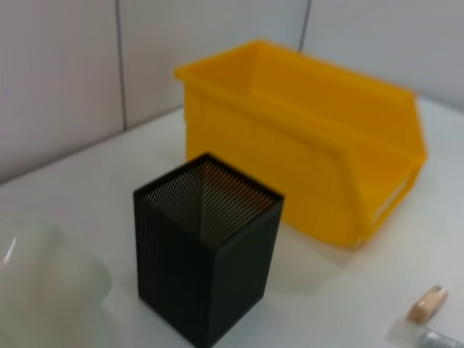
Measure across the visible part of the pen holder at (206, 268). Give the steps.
Physical size ≈ 12.6 cm
Edge pixels: (146, 303), (255, 180)
Size in pixels = sqrt((255 - 146)^2 + (303 - 180)^2) = 164 px
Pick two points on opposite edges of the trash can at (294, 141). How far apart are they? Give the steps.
Physical size ≈ 23.7 cm
Edge pixels: (185, 104), (414, 182)
Size in pixels = sqrt((414 - 185)^2 + (182 - 104)^2) = 242 px
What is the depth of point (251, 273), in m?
0.307
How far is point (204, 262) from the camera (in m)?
0.259
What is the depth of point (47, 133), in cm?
45.4
